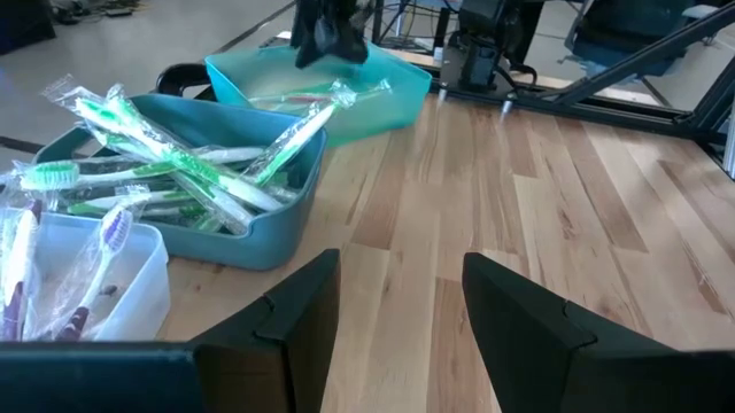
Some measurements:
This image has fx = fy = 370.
How far would the fingers have to move in a straight line to touch the teal bin at (208,122)? In centimeters, please. Number only.
Answer: 32.8
From the wrist camera view, is the toothbrush at (118,218) on the gripper's left side? Return a boolean.
Answer: true
How far should I advance the hand so its fingertips are level with the toothbrush at (118,218)? In centimeters, please. Number only.
Answer: 12.6
